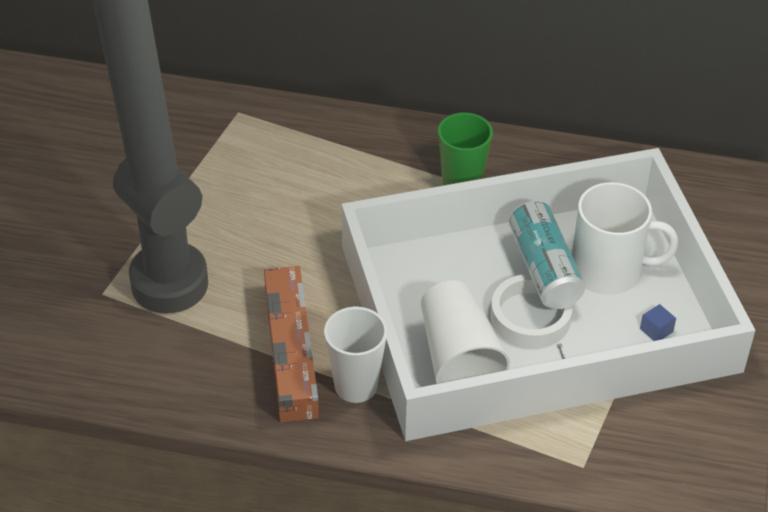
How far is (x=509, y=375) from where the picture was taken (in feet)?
5.776

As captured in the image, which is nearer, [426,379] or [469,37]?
[426,379]

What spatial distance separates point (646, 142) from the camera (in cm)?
243.8

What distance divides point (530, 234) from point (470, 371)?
182mm

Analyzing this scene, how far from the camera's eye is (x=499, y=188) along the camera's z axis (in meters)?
1.964

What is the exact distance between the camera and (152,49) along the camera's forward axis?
1649 mm

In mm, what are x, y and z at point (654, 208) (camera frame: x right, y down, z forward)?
(335, -59, 2018)

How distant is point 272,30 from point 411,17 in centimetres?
21.9

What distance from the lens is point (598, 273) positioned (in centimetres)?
191.1

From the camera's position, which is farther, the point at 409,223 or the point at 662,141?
the point at 662,141

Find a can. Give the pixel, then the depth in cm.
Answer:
(546, 255), 187.5 cm

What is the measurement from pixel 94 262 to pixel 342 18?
0.619m

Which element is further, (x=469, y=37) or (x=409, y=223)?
(x=469, y=37)

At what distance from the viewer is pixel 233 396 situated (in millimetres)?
1832

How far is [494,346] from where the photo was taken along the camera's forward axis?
1.782 meters

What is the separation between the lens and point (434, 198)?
1.949 meters

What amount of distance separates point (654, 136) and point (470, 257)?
1.874 ft

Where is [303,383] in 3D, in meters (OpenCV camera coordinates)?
(-0.089, 0.141, 1.795)
